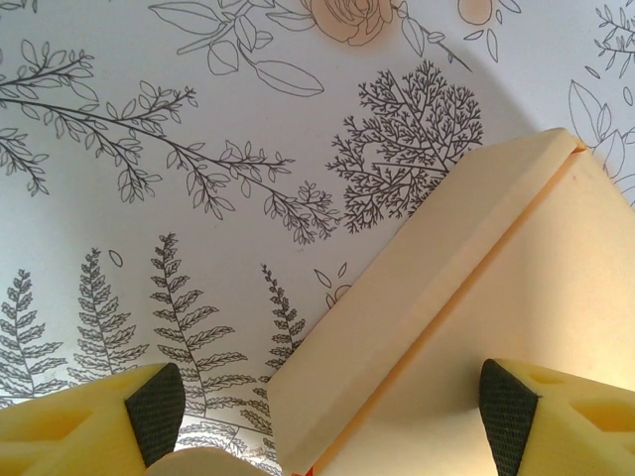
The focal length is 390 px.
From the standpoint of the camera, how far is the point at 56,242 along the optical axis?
0.334ft

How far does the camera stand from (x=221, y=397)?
11.8cm

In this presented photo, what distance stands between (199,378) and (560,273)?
4.08 inches

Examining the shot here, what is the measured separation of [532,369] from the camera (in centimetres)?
8.2

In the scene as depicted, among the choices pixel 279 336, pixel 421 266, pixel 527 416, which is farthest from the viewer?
pixel 279 336

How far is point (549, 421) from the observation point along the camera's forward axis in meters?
0.065

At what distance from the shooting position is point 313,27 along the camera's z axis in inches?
4.41

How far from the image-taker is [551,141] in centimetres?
9.3

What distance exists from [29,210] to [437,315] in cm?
10.7

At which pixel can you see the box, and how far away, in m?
(476, 297), 0.091 m

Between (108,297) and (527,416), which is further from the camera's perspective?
(108,297)

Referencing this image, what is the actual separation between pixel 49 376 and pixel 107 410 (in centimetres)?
5.2

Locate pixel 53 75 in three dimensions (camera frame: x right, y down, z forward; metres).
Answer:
(-0.068, -0.041, 0.097)

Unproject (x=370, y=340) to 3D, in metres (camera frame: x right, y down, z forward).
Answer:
(0.012, 0.025, 0.093)

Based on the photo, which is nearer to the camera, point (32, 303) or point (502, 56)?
point (32, 303)

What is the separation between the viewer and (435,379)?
0.092m

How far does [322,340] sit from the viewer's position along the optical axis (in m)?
0.112

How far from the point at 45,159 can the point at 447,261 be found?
0.105 metres
